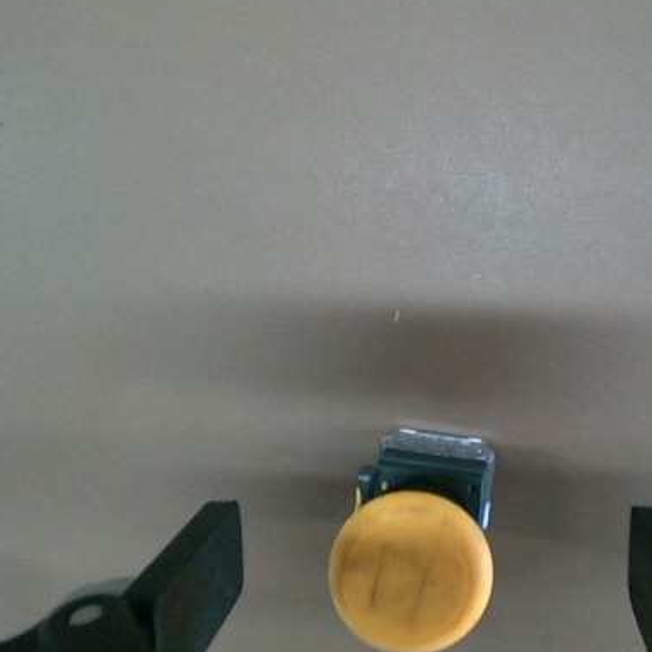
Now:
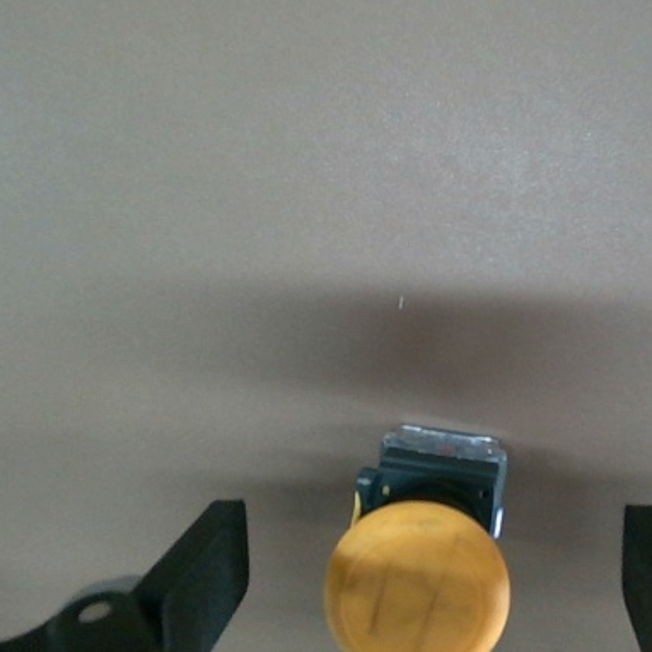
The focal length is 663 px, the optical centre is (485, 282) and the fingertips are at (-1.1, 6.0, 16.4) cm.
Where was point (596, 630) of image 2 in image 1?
[583, 618]
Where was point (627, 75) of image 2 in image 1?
[599, 107]
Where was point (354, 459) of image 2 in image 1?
[355, 459]
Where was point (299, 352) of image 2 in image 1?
[303, 363]
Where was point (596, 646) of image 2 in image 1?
[582, 632]
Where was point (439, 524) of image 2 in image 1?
[429, 511]
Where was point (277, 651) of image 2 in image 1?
[286, 638]
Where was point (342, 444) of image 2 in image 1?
[344, 446]
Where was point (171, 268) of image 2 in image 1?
[186, 288]
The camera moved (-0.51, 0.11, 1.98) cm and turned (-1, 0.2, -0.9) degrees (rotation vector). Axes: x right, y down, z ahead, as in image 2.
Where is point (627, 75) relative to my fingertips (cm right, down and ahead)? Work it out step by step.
Match in image 1: (599, 107)
Lens distortion: small
Without the rotation = (599, 107) rotated by (1, -0.2, 0.9) degrees = (600, 96)
Parallax in x = 600 - 627 = -27 px
Pixels from centre = 600 - 485 = 115 px
Depth = (focal length * move right - pixels from centre * move ahead) / parallax = (663 * (-0.51) - 115 * 1.98) / (-27) = (-338.13 - 227.7) / (-27) = -565.83 / (-27) = 21.0 cm
Right of the camera = (x - centre x) * depth / focal length = (627 - 485) * 21.0 / 663 = 4.5 cm
Down from the camera = (y - centre y) * depth / focal length = (75 - 282) * 21.0 / 663 = -6.6 cm
Offset = (right, down, depth) - fingertips = (4.5, -6.6, 21.0) - (-1.1, 6.0, 16.4) = (5.6, -12.6, 4.6) cm
Between the fingers? no
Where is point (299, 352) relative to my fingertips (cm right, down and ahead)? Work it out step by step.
Match in image 1: (303, 363)
Lens distortion: small
Without the rotation = (303, 363) rotated by (1, -0.2, 0.9) degrees = (300, 348)
Parallax in y = 348 - 352 = -4 px, too small to triangulate
Depth by eye ≈ 20.9 cm
Right of the camera = (x - centre x) * depth / focal length = (299 - 485) * 20.9 / 663 = -5.9 cm
Down from the camera = (y - centre y) * depth / focal length = (352 - 282) * 20.9 / 663 = 2.2 cm
Offset = (right, down, depth) - fingertips = (-5.9, 2.2, 20.9) - (-1.1, 6.0, 16.4) = (-4.8, -3.8, 4.5) cm
Between the fingers? no
